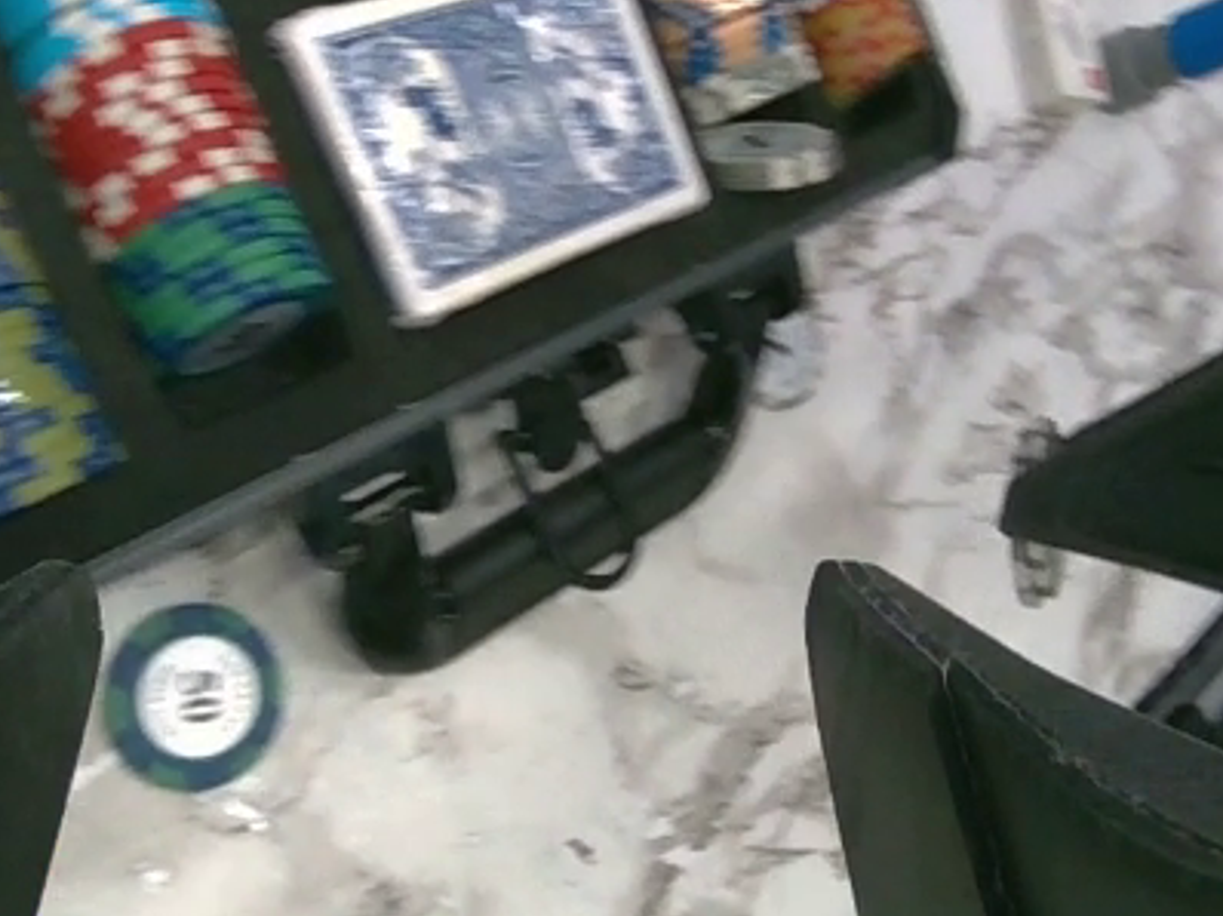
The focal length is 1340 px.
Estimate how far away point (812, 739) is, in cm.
39.3
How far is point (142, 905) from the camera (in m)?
0.278
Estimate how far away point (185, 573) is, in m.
0.294
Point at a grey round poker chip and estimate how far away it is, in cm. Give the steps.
Pixel: (766, 155)
Edges: (705, 158), (840, 151)
Span in the image = sqrt((840 - 705)^2 + (158 - 151)^2) = 135 px
Actual span: about 3.6 cm
Distance = focal length * actual span / span in the image = 1340 * 3.6 / 135 = 35.7 cm
